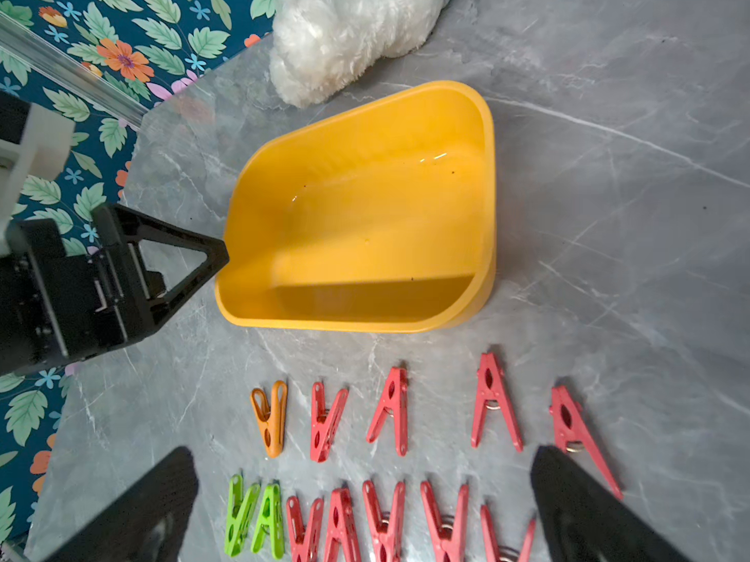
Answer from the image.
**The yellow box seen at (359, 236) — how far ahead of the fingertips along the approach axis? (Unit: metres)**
It's 0.234 metres.

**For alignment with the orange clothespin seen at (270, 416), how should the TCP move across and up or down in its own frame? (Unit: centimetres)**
Shift 7.5 centimetres left and 15.8 centimetres down.

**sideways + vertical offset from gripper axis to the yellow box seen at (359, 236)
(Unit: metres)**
Go 0.004 metres right and 0.028 metres down.

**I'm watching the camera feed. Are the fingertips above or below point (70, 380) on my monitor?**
In the picture, the fingertips are below point (70, 380).

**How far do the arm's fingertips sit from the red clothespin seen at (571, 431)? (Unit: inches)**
Distance is 6.3 inches.

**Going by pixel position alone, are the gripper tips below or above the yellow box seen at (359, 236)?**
In the 2D image, the gripper tips are below the yellow box seen at (359, 236).

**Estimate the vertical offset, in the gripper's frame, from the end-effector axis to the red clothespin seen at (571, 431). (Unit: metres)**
You'd move 0.074 metres down.

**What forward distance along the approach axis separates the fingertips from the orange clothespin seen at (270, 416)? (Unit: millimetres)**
157 millimetres along the approach axis.

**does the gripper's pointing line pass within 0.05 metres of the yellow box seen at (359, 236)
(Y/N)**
Y.

